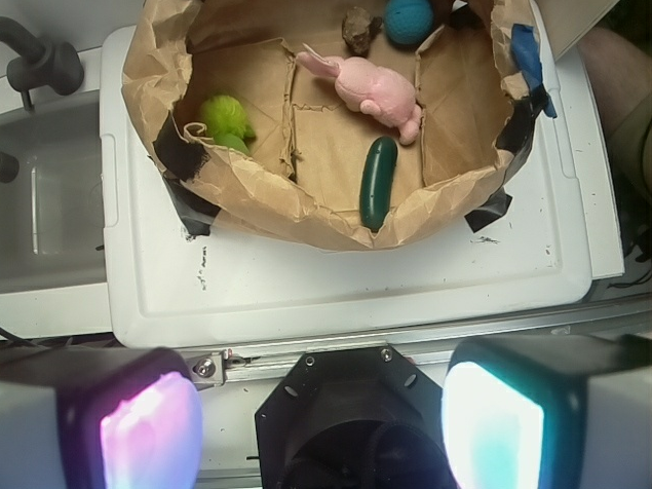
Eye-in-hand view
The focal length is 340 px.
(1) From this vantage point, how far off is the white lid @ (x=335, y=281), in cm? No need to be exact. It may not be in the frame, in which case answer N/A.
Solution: Approximately 28 cm
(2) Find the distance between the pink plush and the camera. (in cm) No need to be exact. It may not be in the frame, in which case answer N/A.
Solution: Approximately 25 cm
